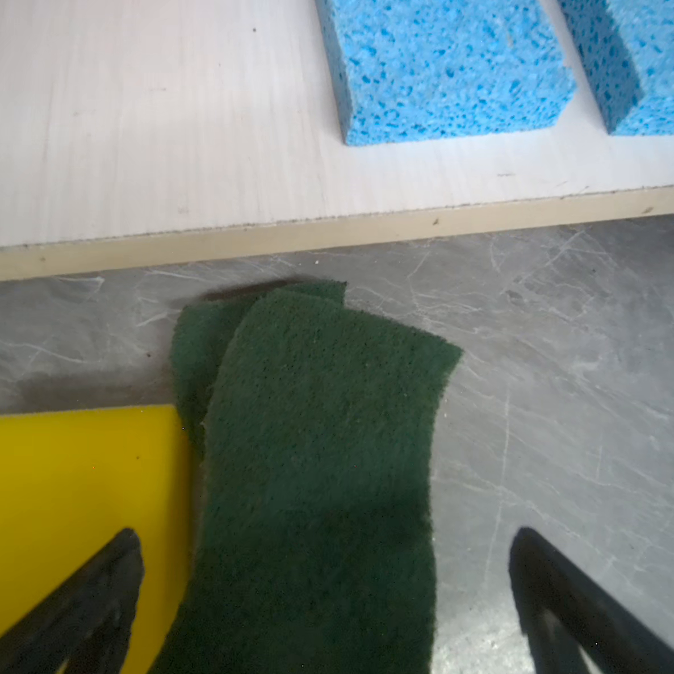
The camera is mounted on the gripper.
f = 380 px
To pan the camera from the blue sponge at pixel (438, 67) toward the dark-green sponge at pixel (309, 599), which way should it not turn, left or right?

right

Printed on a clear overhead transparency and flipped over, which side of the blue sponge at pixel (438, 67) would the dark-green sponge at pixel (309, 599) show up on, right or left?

right

